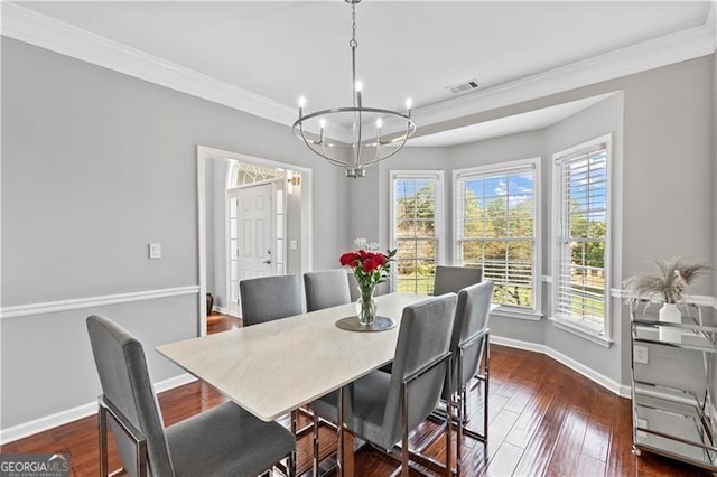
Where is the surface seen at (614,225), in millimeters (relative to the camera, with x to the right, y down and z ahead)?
(2140, -108, 2846)

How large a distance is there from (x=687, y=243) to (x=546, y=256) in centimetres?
131

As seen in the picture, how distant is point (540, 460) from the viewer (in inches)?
77.9

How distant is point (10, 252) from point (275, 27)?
224cm

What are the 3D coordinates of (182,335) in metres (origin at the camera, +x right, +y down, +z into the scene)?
(-1.56, 0.86, 3.01)

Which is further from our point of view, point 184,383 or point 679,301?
point 184,383

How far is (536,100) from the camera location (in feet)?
10.3

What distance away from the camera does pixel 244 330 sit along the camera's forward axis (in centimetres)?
198

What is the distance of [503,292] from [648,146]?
2012 millimetres

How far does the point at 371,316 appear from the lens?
2.10 metres

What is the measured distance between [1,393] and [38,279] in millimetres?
725

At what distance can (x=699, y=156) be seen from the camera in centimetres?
239

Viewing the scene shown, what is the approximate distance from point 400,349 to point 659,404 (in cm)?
220

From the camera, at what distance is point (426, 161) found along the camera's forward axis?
4.34 metres

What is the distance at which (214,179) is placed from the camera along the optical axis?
5.93 meters

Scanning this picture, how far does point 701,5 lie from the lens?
211 cm

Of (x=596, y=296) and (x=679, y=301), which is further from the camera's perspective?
(x=596, y=296)

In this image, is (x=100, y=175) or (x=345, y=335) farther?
(x=100, y=175)

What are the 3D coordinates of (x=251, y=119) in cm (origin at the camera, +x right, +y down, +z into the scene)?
(-109, -122, 348)

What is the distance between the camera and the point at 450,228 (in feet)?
14.2

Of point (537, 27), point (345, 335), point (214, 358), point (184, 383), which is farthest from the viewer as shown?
point (184, 383)

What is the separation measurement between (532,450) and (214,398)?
2.35 metres

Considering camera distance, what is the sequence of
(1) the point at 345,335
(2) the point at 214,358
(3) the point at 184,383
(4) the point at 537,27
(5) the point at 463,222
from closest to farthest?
1. (2) the point at 214,358
2. (1) the point at 345,335
3. (4) the point at 537,27
4. (3) the point at 184,383
5. (5) the point at 463,222
